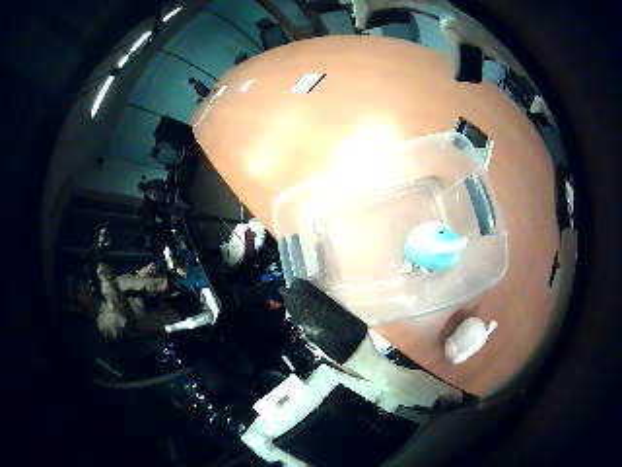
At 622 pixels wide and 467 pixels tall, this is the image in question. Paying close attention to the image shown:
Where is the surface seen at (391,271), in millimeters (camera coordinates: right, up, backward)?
(227, -116, -362)

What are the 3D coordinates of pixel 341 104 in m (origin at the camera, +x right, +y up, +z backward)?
(0.132, 0.511, -0.476)

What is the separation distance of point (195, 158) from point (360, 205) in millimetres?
4795

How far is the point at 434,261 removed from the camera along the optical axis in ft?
0.742

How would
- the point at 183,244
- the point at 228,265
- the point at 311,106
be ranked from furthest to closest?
1. the point at 228,265
2. the point at 183,244
3. the point at 311,106

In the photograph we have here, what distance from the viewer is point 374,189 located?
1.265 feet

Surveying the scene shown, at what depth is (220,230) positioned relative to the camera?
7.143 ft

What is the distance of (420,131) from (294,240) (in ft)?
1.703

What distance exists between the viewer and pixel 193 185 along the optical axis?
119.91 inches

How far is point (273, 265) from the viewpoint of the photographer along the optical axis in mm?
1179

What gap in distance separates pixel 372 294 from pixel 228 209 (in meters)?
2.372

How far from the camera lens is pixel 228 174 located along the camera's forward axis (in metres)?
0.775

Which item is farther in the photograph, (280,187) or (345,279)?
(280,187)

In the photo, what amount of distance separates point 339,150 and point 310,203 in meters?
0.244

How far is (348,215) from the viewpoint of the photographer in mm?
431

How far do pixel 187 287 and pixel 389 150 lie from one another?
107.2 cm

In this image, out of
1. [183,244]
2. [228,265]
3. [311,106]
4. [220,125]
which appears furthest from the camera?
[228,265]

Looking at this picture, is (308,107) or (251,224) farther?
(251,224)

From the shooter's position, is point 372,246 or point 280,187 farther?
point 280,187

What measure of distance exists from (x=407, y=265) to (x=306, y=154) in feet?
1.647

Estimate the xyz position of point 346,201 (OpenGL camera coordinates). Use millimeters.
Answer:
(113, 82, -426)

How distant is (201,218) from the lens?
1.019m

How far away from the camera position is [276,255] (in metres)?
1.251
